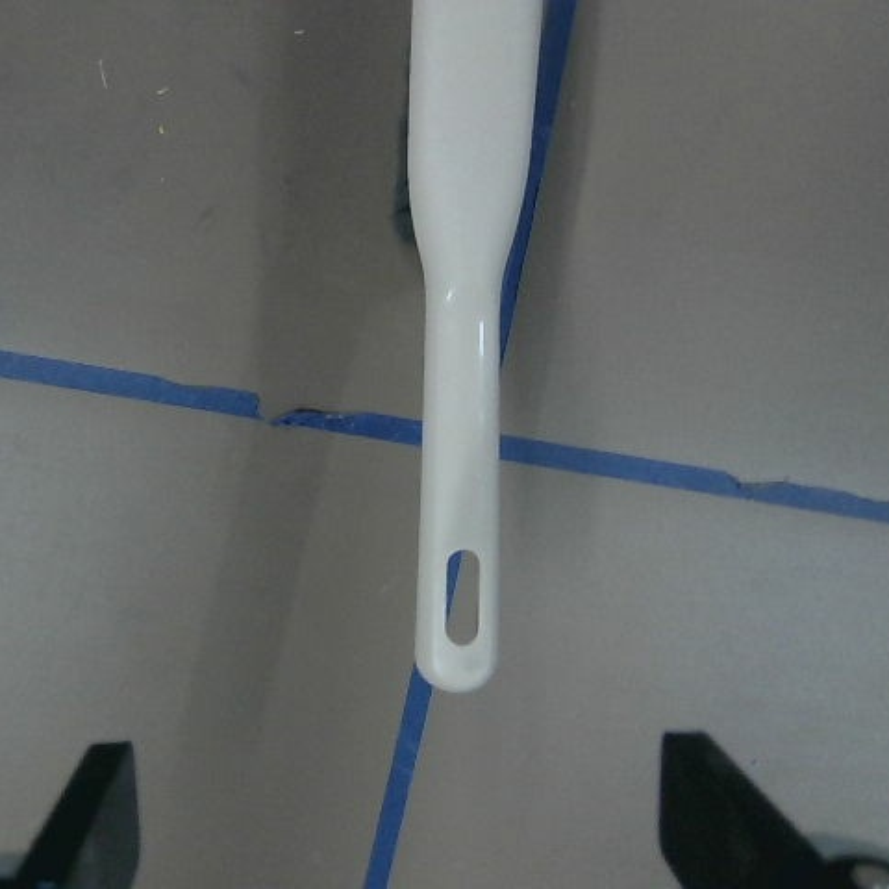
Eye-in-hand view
What's the left/right, up/down, in/out move that gets the jaws onto the glossy cream brush handle, in centimeters?
Right: 3.0 centimetres, then up: 16.4 centimetres, then forward: 10.8 centimetres
